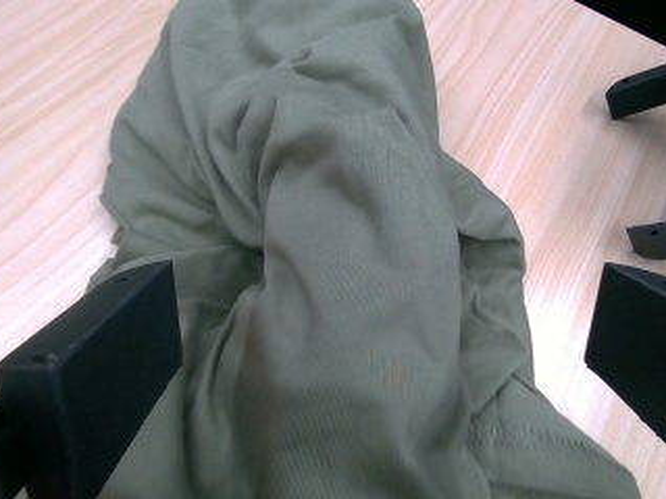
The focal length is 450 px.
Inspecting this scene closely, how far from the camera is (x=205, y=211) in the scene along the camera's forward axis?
189mm

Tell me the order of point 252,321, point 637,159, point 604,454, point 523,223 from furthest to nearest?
point 637,159, point 523,223, point 604,454, point 252,321

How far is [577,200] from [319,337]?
199 mm

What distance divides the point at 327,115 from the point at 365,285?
0.053 metres

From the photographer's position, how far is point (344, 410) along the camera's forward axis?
10.0 cm

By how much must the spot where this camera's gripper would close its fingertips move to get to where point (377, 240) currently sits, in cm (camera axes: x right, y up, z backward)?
(-0.1, 1.0, -0.1)

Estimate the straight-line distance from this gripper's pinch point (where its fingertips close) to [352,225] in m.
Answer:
0.016

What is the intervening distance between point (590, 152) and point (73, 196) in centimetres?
27.6

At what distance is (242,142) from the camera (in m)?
0.159

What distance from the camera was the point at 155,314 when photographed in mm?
81

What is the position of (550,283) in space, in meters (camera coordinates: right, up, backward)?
(0.106, -0.017, -0.217)

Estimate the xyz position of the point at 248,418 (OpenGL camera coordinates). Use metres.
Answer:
(-0.021, -0.042, -0.113)

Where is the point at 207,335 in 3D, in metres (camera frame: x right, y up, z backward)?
(-0.045, -0.031, -0.162)

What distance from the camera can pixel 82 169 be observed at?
21.6cm

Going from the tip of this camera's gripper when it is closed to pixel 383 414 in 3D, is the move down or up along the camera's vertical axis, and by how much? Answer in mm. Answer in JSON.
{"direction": "down", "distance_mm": 29}

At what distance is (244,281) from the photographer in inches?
6.95

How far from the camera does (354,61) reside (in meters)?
0.147

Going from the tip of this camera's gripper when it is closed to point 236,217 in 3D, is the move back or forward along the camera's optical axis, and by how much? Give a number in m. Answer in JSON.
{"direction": "forward", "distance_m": 0.052}

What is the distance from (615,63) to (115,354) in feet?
1.143

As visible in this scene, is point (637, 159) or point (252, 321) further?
point (637, 159)

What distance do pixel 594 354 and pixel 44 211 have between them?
218mm

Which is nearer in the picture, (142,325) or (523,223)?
(142,325)

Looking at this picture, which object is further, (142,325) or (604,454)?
(604,454)

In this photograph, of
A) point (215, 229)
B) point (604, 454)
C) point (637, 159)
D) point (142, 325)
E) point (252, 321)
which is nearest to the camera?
point (142, 325)

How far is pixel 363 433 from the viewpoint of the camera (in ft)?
0.325

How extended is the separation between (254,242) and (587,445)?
13.1 cm

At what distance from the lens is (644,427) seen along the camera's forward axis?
188 millimetres
